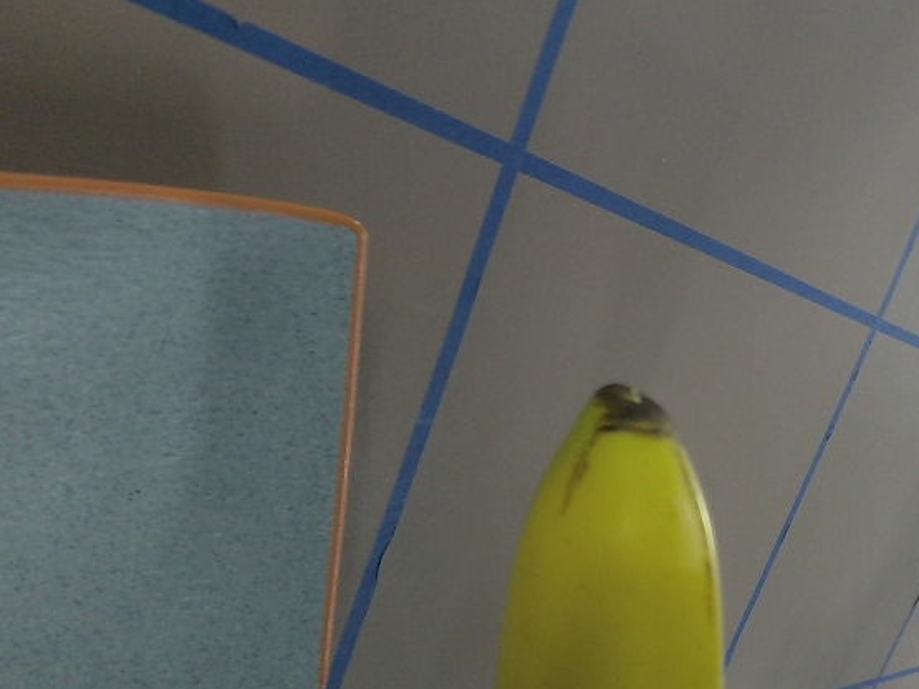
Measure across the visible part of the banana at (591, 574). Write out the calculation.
Physical span ~ 3.5 cm
Edge pixels: (514, 574), (717, 574)
Apparent span = 717 - 514 = 203 px
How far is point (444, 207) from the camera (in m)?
0.353
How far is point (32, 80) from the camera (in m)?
0.245
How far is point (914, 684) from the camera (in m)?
1.068
